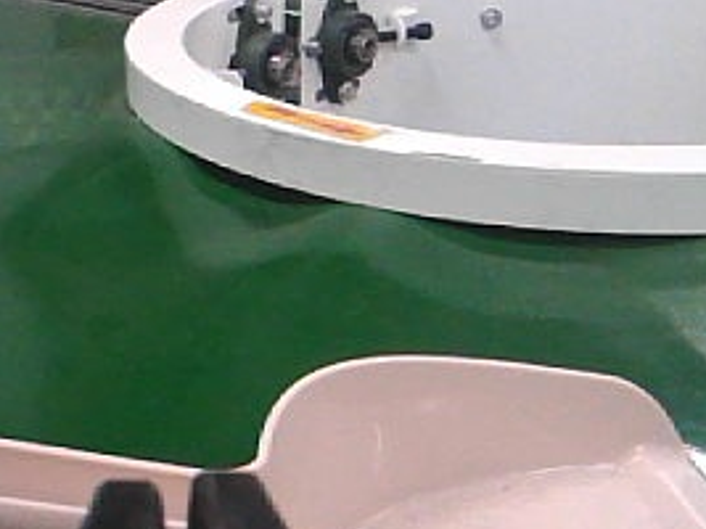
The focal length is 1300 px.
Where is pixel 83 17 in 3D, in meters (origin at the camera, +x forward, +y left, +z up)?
(1.098, 0.231, 0.213)

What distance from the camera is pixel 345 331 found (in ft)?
1.798

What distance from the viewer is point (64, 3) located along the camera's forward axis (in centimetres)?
114.7

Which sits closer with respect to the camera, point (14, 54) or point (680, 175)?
point (680, 175)

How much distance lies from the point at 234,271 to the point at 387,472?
20.6 cm

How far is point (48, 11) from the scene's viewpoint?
1.106 meters

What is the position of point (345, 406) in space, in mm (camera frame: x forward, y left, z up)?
(390, 3, -42)

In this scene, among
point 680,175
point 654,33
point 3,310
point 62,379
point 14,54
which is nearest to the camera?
point 62,379

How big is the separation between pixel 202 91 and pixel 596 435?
36.5 centimetres

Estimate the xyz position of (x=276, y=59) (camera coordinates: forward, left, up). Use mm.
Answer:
(1006, 59, 159)

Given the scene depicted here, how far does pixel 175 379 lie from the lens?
0.503 metres

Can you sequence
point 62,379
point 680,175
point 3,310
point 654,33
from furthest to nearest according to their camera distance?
point 654,33 > point 680,175 > point 3,310 > point 62,379

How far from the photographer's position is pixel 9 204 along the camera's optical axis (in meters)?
0.669

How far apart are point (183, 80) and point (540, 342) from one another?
30.5 cm

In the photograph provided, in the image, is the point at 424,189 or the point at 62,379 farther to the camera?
the point at 424,189

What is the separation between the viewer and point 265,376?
50.8 centimetres

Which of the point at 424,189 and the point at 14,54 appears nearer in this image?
the point at 424,189

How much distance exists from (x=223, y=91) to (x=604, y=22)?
1.774ft

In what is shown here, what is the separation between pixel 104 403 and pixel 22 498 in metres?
0.193

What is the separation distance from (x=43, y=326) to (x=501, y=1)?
0.731 meters

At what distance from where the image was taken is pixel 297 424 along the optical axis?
0.365 meters

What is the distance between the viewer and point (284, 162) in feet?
2.236

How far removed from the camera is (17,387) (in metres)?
0.493
